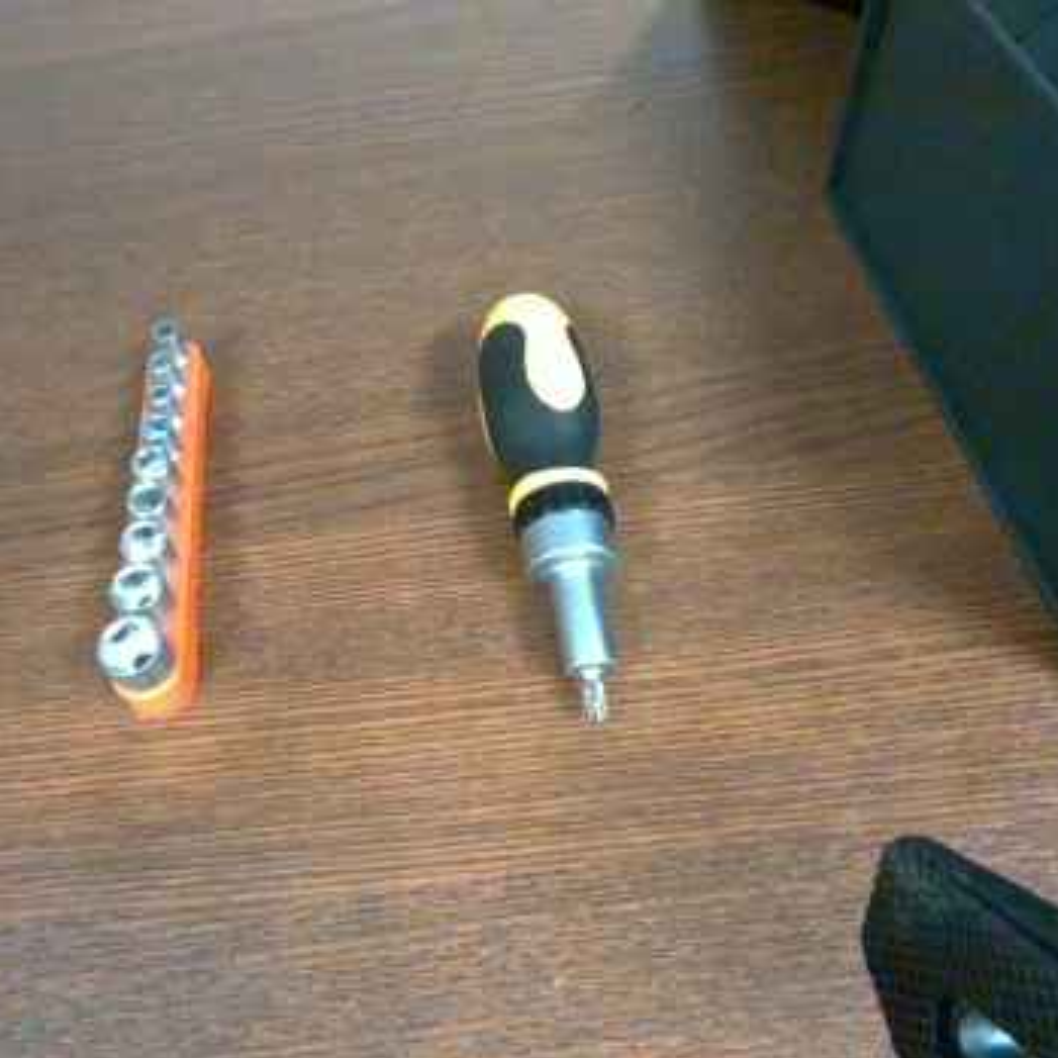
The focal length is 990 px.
<question>Give me the width of the yellow-and-black screwdriver, please.
a. 0.04 m
b. 0.02 m</question>
<answer>b</answer>
<question>Let me know the depth of the yellow-and-black screwdriver.
a. 0.25 m
b. 0.12 m</question>
<answer>a</answer>
